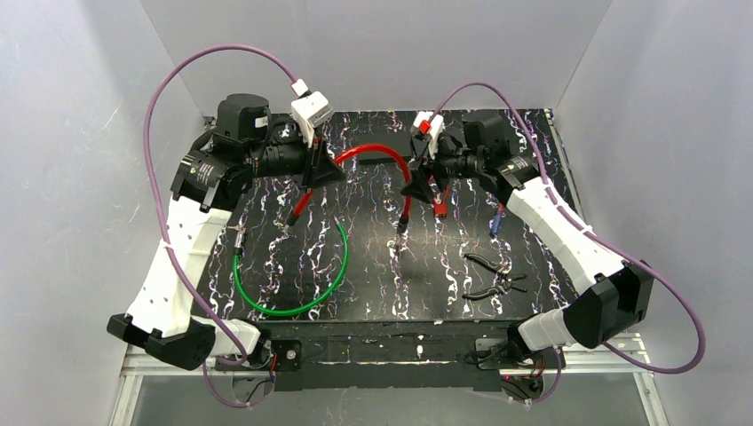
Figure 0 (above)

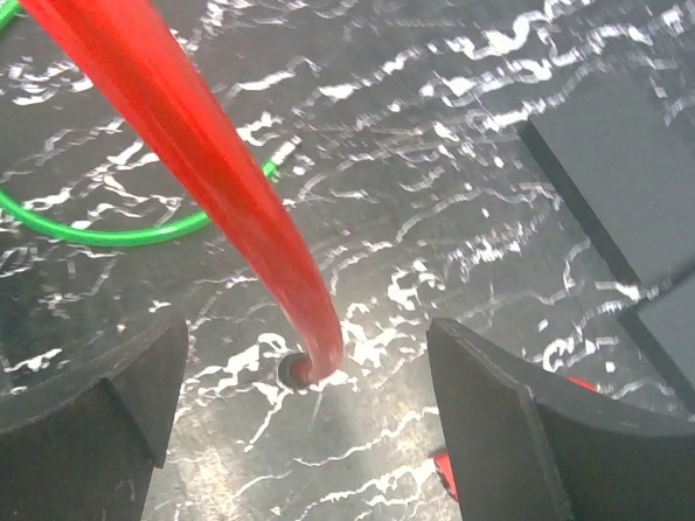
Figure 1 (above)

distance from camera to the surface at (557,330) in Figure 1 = 41 centimetres
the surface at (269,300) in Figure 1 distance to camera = 41 centimetres
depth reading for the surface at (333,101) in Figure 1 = 46 centimetres
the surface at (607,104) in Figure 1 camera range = 44 centimetres
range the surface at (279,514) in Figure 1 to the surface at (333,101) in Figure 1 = 35 centimetres
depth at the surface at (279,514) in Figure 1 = 37 centimetres
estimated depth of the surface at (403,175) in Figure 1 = 44 centimetres
